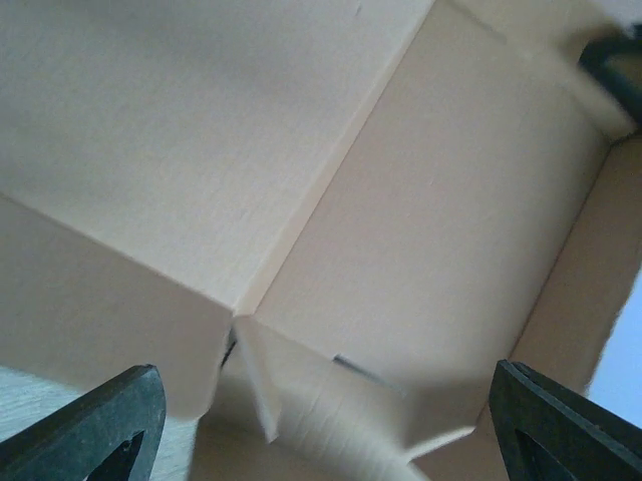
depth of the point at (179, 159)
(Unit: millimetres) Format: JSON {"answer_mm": 184}
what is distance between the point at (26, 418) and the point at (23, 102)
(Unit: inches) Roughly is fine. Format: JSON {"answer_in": 5}
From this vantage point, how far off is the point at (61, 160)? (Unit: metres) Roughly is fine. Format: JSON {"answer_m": 0.16}
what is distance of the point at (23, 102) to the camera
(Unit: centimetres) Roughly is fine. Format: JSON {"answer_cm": 14}
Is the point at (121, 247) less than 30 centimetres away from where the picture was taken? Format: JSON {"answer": true}
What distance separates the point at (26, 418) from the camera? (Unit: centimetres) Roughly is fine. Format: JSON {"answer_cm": 17}
